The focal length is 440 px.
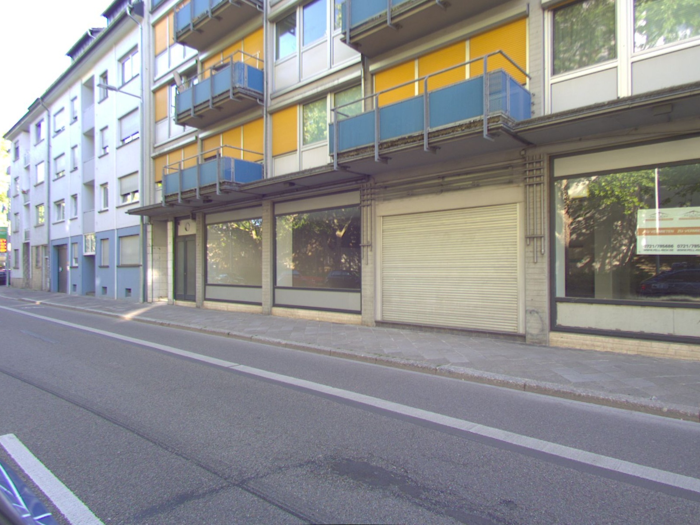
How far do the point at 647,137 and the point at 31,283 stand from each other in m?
38.1

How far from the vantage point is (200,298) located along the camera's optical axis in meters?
15.8

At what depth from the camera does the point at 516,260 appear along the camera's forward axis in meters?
8.24

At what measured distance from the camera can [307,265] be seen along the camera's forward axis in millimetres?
19569

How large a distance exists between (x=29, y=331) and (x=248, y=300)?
575 cm

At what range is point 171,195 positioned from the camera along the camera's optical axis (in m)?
14.3

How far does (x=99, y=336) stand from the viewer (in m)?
10.6

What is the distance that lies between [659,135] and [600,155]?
2.75 ft

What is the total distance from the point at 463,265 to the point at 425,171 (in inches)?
85.0

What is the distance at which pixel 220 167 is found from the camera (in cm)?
1239

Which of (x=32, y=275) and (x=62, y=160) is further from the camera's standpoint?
(x=32, y=275)

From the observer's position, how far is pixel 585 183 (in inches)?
304

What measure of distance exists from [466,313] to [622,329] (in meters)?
2.75

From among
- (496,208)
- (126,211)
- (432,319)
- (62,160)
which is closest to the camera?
(496,208)

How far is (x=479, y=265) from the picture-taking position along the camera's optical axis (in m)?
8.74

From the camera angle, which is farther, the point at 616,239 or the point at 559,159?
the point at 616,239

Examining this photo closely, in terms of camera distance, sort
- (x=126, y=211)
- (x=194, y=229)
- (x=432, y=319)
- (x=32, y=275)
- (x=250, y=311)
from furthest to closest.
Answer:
(x=32, y=275) → (x=126, y=211) → (x=194, y=229) → (x=250, y=311) → (x=432, y=319)

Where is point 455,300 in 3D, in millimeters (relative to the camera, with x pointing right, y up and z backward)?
(2205, -771, -9104)

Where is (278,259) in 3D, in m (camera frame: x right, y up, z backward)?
(-2.16, 0.09, -13.31)

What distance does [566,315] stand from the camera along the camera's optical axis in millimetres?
7639

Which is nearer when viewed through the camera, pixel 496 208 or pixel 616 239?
pixel 496 208

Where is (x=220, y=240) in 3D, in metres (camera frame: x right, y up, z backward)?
(-4.83, 0.79, -16.31)

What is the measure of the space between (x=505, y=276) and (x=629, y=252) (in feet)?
25.1
